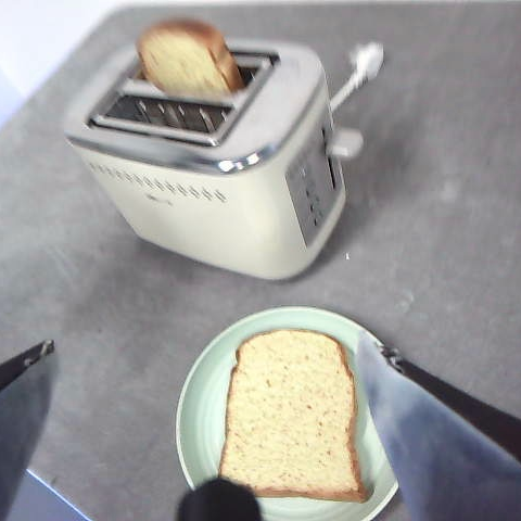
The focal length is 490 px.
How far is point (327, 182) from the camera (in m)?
0.47
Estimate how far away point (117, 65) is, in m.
0.54
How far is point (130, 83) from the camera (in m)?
0.51
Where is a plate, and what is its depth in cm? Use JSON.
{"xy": [201, 407], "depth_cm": 45.5}
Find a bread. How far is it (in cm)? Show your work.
Pixel: (291, 398)
Endpoints: (292, 495), (300, 330)
Size in pixels = √((300 - 292)² + (495 - 330)²) = 165 px
Actual size ≈ 14.0 cm
Depth = focal length · actual size / size in pixels = 490 · 14.0 / 165 = 41.6 cm
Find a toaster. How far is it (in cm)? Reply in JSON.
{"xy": [230, 181], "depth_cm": 39.7}
